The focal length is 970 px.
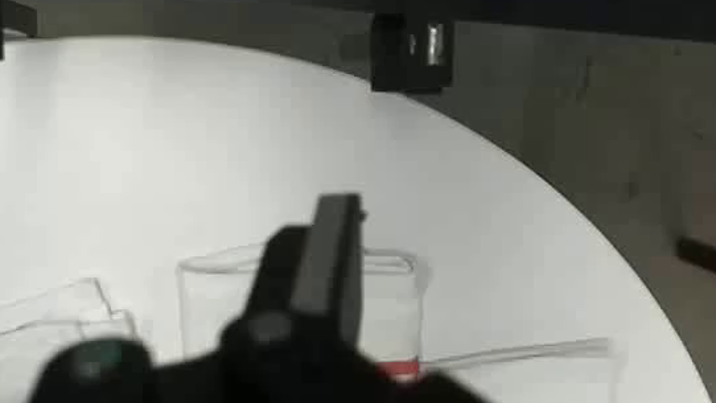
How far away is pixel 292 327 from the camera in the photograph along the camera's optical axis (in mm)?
117

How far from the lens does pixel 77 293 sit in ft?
2.07

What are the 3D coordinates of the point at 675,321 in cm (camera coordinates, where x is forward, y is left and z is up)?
(152.8, -50.7, -19.2)

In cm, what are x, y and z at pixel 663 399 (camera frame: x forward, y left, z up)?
(69.8, -22.2, -14.3)

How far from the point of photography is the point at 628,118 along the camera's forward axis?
145.7 centimetres

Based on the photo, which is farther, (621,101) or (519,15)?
(621,101)

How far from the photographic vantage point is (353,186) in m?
0.64

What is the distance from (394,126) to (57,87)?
0.691 feet

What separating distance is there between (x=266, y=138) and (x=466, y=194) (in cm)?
13.9

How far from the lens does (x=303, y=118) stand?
24.83 inches

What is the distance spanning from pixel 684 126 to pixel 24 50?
1.12 metres

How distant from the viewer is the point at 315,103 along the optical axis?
2.067 feet

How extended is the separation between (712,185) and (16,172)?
116.8 cm

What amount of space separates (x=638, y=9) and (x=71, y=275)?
15.13 inches

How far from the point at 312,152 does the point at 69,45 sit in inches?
6.41

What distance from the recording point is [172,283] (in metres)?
0.64

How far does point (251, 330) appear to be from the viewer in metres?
0.12

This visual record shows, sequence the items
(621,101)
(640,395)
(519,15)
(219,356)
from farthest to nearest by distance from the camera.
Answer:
1. (621,101)
2. (640,395)
3. (519,15)
4. (219,356)

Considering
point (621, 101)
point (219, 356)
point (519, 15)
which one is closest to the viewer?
point (219, 356)

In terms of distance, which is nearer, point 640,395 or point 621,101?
point 640,395

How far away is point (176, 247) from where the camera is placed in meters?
0.64

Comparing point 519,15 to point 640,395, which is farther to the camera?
point 640,395

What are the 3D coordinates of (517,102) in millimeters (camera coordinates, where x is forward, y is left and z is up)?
(1430, -239, 149)
